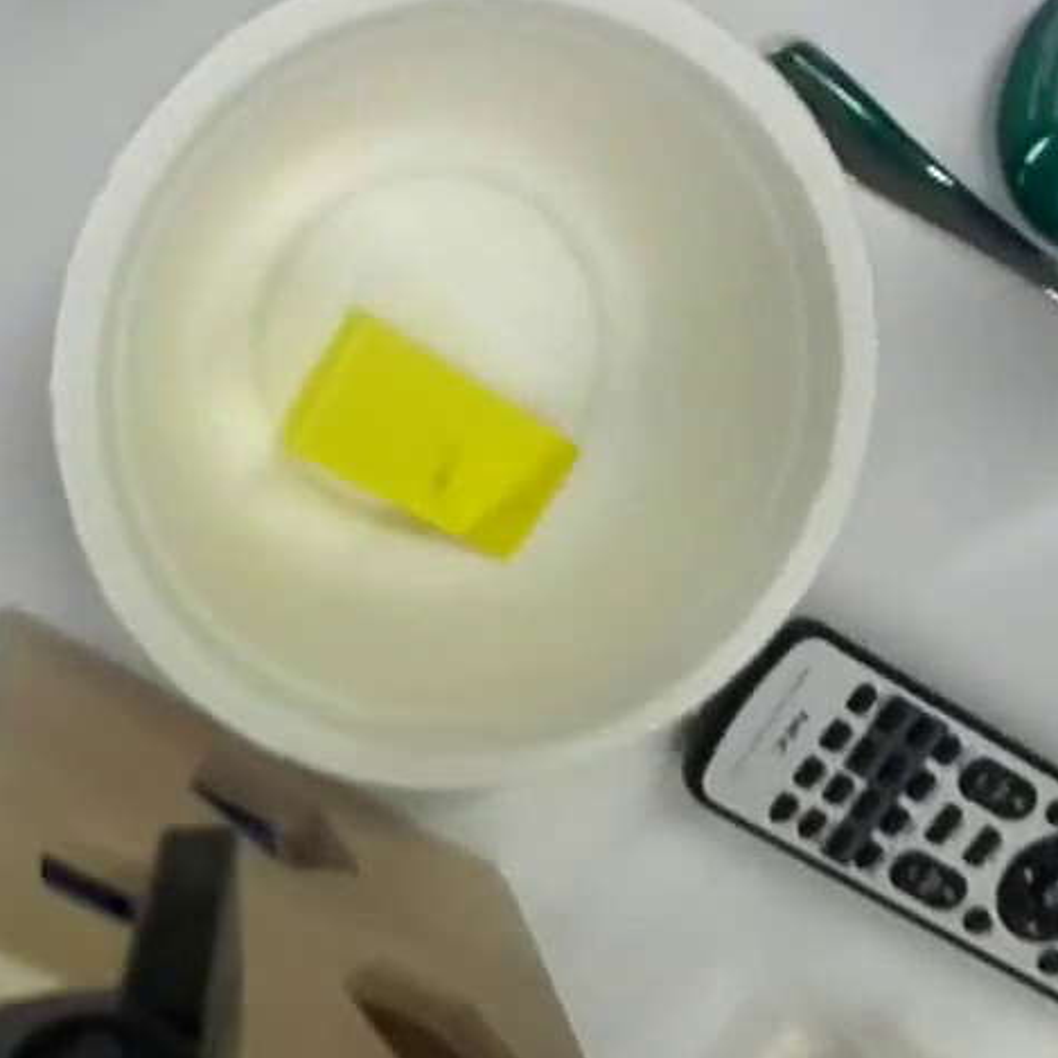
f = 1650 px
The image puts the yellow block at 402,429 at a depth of 14 in.
